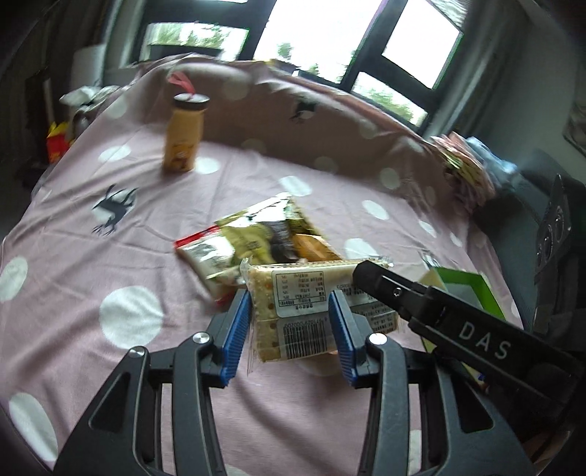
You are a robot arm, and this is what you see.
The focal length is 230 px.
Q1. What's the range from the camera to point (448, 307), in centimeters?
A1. 6.2

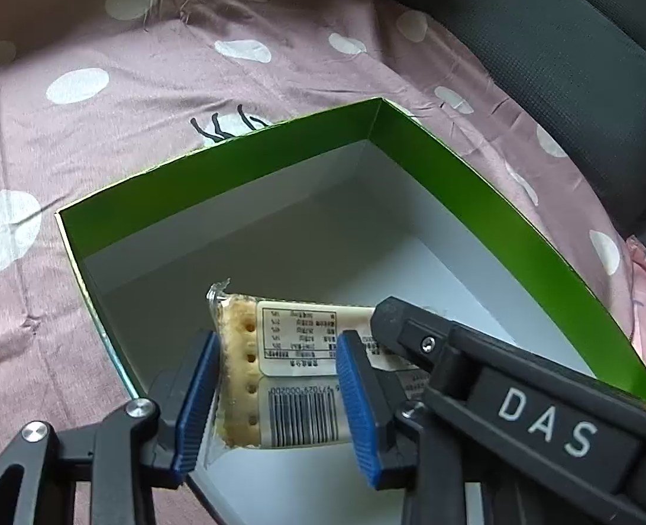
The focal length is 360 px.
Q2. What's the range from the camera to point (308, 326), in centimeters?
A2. 12.7

